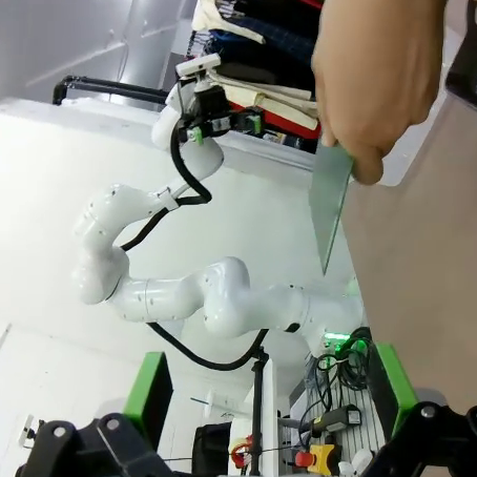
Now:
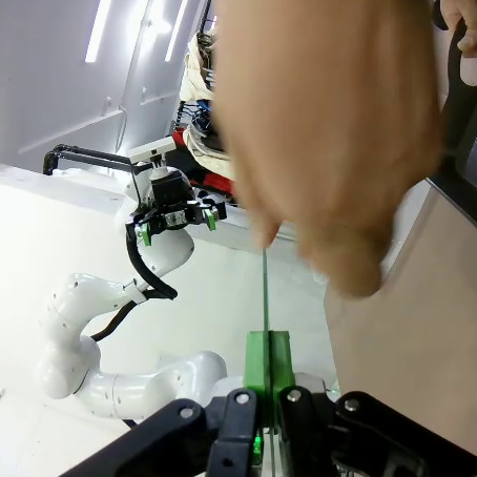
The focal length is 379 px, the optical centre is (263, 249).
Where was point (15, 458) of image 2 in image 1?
[24, 390]
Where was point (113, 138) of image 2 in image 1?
[115, 69]
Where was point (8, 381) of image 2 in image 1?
[16, 314]
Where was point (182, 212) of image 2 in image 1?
[227, 119]
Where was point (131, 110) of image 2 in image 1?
[133, 43]
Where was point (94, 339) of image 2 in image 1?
[123, 249]
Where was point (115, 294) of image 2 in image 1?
[149, 202]
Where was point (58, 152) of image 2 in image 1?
[67, 83]
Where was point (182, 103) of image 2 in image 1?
[193, 33]
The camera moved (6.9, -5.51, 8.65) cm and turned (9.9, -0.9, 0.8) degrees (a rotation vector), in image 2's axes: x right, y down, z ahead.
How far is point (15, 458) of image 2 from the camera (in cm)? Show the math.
In image 1: (24, 390)
Lens distortion: too large to triangulate
Depth ≈ 207.3 cm
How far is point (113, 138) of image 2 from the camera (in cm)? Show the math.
In image 1: (115, 69)
Lens distortion: too large to triangulate
Depth ≈ 383.2 cm
